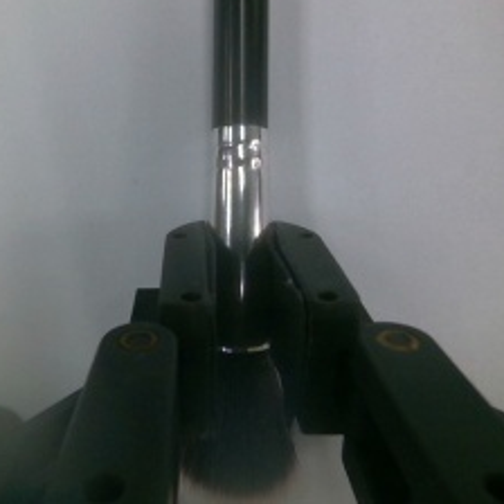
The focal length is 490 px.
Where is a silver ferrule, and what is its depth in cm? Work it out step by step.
Location: (239, 163)
Edge pixels: (239, 127), (239, 257)
Size in pixels = 257 − 127 = 130 px
Real size ≈ 2.3 cm
Depth = focal length × real size / size in pixels = 490 × 2.3 / 130 = 8.7 cm
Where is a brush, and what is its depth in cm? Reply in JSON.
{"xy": [237, 453], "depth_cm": 8.5}
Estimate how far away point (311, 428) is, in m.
0.075
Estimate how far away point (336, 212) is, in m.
0.114
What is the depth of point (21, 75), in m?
0.121
